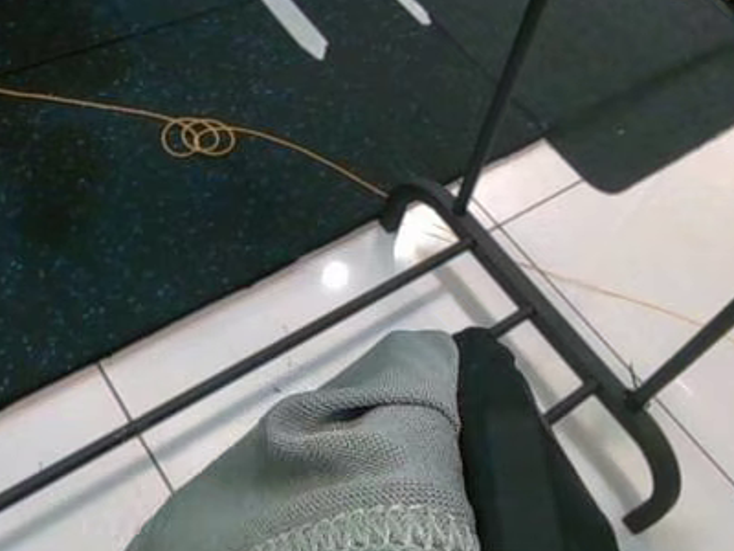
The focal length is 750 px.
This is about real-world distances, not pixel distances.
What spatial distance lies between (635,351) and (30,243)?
0.76m

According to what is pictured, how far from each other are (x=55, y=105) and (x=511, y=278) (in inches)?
24.89

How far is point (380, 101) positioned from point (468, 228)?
12.78 inches

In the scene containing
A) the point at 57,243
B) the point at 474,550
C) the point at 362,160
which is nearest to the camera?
the point at 474,550

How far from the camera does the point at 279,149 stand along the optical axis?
1.00 metres

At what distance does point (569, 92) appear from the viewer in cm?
118.0

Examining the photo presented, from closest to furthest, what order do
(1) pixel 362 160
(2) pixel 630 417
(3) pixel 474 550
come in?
(3) pixel 474 550, (2) pixel 630 417, (1) pixel 362 160

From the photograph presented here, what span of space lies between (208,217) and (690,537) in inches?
26.91

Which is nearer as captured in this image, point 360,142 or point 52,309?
point 52,309

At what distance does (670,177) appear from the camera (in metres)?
1.13

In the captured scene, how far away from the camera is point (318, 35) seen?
112.8 centimetres

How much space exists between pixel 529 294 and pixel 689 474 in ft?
1.00

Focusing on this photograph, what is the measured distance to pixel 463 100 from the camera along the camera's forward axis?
1115 millimetres

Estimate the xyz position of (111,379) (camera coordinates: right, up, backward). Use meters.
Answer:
(-0.275, -0.111, -0.806)

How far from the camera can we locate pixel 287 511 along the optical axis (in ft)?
0.24

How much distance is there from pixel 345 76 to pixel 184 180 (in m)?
0.30

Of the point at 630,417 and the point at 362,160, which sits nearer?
the point at 630,417

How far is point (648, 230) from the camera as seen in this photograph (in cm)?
106.6

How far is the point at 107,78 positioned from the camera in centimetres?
101.4

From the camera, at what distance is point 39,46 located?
3.362 ft

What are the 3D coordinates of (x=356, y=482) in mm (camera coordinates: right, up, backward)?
(-1, -20, -72)

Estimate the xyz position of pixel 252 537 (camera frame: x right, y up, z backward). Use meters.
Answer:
(-0.011, -0.025, -0.072)

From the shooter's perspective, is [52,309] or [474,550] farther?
[52,309]
